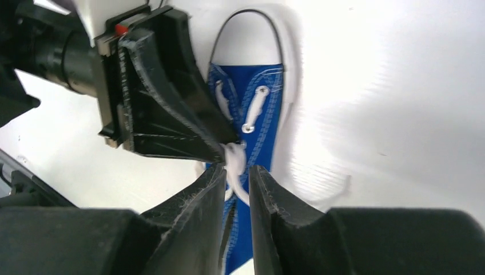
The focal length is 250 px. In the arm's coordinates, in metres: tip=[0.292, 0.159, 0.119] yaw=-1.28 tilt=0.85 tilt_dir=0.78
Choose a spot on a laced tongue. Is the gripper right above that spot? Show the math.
Laced tongue: pixel (234, 167)
Going straight down, the gripper lands at: (290, 141)
Gap right in the picture ≈ -0.032 m
Gap up in the picture ≈ -0.017 m
Picture right, in the arm's axes = (cos(yaw), sin(yaw)) = (cos(-1.28), sin(-1.28)) = (0.287, -0.958)
Picture up, in the arm's axes = (-sin(yaw), cos(yaw)) = (0.958, 0.287)
Move = gap right × picture right + gap up × picture up = -0.032 × (0.287, -0.958) + (-0.017) × (0.958, 0.287) = (-0.025, 0.026) m
New position = tip + move = (0.292, 0.159) + (-0.025, 0.026) = (0.267, 0.185) m
Distance to move = √((-0.025)² + 0.026²) = 0.036 m
Lined up (within 0.02 m)? 0.036 ≥ 0.02, so no
